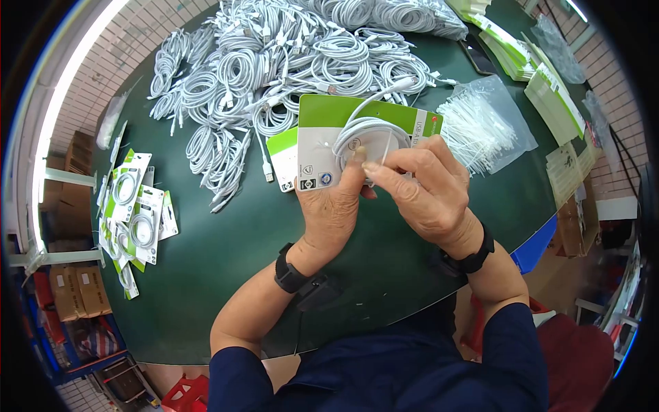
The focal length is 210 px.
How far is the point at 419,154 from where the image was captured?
16.0 cm

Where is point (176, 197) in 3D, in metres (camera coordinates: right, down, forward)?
(-0.343, -0.042, 0.387)

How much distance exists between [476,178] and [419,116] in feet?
0.624

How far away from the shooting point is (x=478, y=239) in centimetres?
22.4

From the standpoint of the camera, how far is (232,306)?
0.889ft

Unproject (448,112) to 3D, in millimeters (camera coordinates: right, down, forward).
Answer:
(219, -191, 312)

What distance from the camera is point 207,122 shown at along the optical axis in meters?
0.343

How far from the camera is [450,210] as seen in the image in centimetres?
16.3

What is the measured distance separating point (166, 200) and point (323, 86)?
399 mm

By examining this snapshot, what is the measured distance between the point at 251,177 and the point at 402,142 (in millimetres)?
283

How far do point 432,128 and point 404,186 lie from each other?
117 millimetres

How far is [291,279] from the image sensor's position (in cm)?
25.7

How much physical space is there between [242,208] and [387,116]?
0.955 feet

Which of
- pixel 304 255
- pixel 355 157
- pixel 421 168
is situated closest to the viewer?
pixel 421 168

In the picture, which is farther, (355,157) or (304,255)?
(304,255)

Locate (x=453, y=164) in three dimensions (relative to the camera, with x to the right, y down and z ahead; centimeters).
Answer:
(11.3, -4.7, 16.4)

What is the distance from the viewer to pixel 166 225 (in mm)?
377

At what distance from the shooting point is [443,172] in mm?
158

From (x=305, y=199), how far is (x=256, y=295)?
151 millimetres

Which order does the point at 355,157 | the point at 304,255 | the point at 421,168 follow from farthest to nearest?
the point at 304,255, the point at 355,157, the point at 421,168

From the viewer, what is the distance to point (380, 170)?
0.610ft
